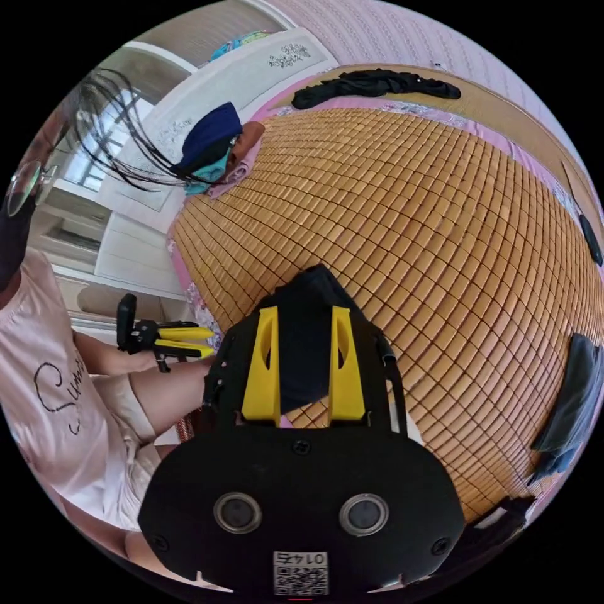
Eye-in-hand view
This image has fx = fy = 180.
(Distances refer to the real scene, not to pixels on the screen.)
d(the spot at x=269, y=199, the spot at x=342, y=267) ... 34.2 cm
d(the spot at x=397, y=289, the spot at x=373, y=314) ... 6.5 cm
d(the spot at x=354, y=394, the spot at x=307, y=199) ... 48.1 cm
camera range to the spot at x=397, y=289 ... 29.6 cm
